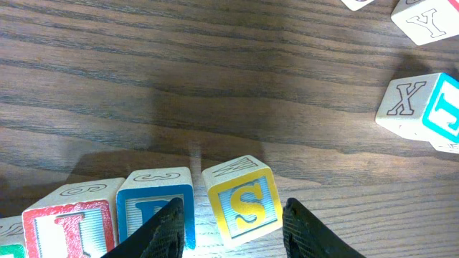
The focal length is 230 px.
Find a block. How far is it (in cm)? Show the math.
Position in the image: (239, 183)
Endpoints: (212, 209), (276, 189)
Span in the image = sqrt((276 - 212)**2 + (209 - 189)**2) = 67 px
True span ~ 2.9 cm
Depth = focal length * true span / span in the image = 230 * 2.9 / 67 = 10.0 cm
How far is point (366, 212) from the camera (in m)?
0.152
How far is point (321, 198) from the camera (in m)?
0.144
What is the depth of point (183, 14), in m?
0.118
